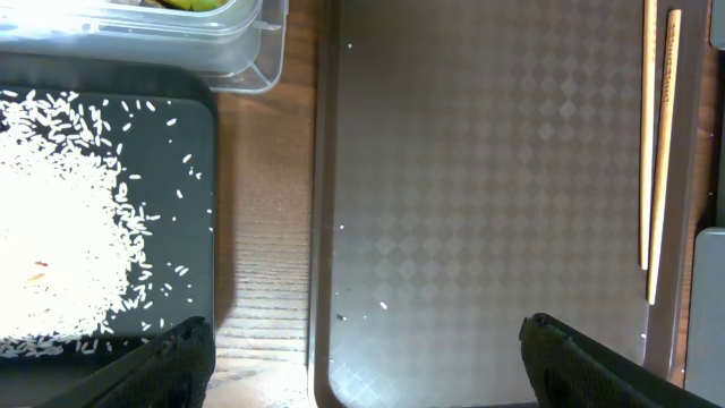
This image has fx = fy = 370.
1. How far is it, along the gripper's heading, from the fingertips to the flat black tray at <193, 228>?
5.5 in
2. Left or right of the claw is the flat black tray at <193, 228>?
Left
